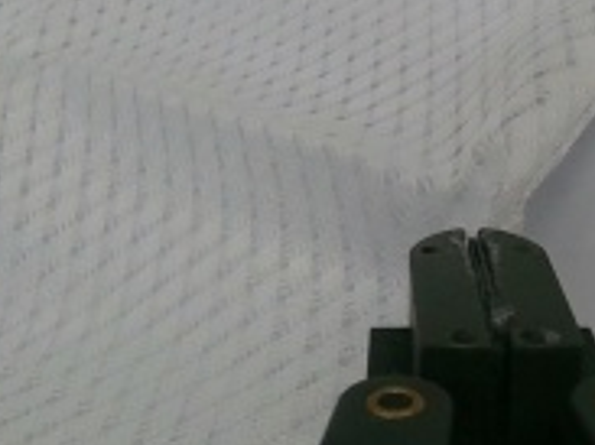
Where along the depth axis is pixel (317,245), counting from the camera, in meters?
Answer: About 0.144 m.
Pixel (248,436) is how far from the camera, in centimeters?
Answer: About 11.9 cm.
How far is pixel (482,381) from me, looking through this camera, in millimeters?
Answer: About 74 mm.
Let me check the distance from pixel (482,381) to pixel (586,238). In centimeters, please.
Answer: About 7.2 cm.
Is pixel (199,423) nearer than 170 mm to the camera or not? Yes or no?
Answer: Yes.
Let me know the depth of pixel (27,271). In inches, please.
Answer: About 6.7 in.
